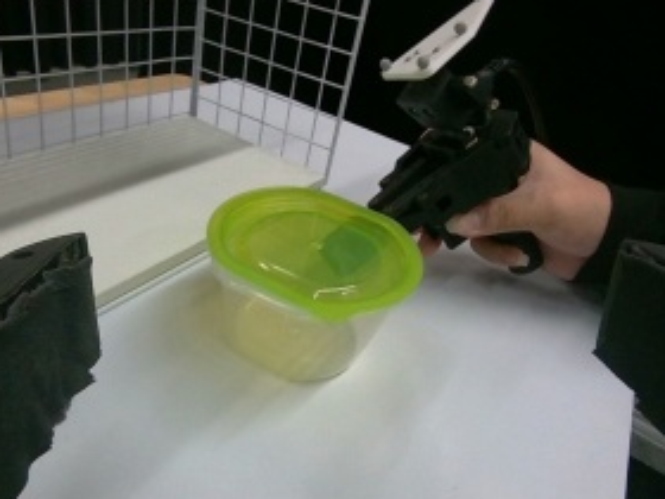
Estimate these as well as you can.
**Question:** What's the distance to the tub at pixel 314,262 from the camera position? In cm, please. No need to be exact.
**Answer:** 28 cm

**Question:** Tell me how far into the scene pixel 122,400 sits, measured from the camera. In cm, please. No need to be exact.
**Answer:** 22 cm

